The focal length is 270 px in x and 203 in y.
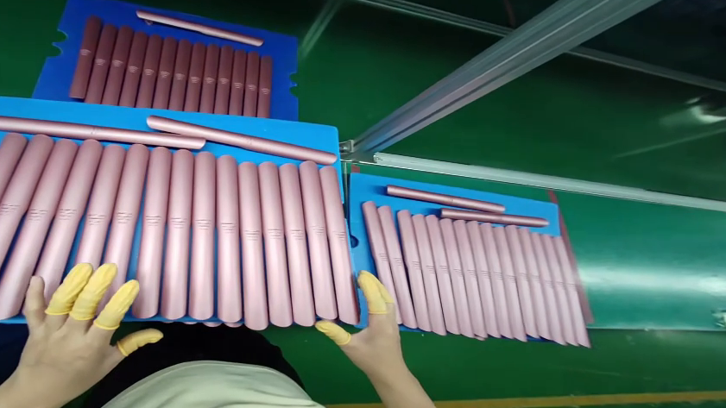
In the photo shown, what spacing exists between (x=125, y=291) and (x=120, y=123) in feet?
0.911

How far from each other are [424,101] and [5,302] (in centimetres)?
59.8

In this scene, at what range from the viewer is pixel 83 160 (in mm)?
228

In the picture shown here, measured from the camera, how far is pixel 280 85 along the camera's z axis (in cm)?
58.0

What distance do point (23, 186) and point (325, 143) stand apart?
399 millimetres

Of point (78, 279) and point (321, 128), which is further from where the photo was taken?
point (321, 128)

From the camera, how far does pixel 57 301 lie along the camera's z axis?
0.128 metres

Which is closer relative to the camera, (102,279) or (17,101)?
(102,279)

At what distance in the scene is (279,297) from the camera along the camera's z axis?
0.301m

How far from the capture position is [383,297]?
35.7cm

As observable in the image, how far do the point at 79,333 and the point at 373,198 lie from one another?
0.524 m

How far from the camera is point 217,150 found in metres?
0.331

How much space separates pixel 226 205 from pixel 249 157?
101 millimetres

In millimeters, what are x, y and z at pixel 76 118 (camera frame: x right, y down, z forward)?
(-326, -149, 230)

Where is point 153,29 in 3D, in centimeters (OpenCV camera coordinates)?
(-37.8, -46.9, 44.6)

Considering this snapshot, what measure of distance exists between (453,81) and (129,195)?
445 millimetres

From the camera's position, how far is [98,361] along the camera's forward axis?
0.473ft

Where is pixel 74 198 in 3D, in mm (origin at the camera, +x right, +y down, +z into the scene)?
(-299, -12, 204)

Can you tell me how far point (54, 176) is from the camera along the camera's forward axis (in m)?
0.199

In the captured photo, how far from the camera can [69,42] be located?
0.338 m

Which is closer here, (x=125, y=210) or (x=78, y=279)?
(x=78, y=279)
